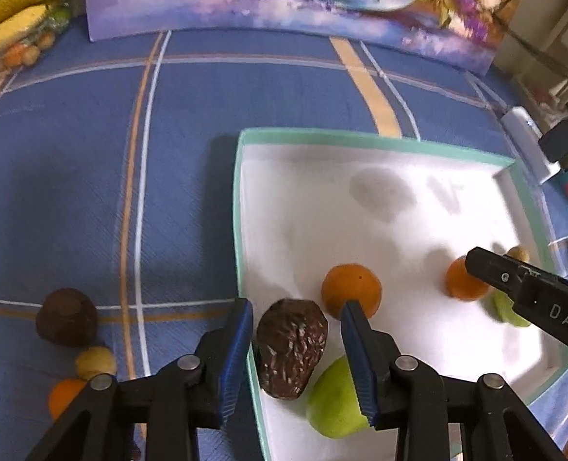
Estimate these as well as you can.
Of pixel (356, 214) and pixel (231, 27), the one sitting further away is pixel (231, 27).
Of pixel (285, 323) and pixel (120, 76), the one sitting further away is pixel (120, 76).
Of pixel (234, 360) and pixel (143, 179), the one sitting further away is pixel (143, 179).
Seen from the camera, pixel (363, 381) lies at a depth of 7.9 cm.
The straight-line distance between pixel (356, 214) and pixel (234, 360) is 15.2 cm.
The real-world distance between pixel (143, 179) and pixel (231, 27) is approximately 21.9 cm.
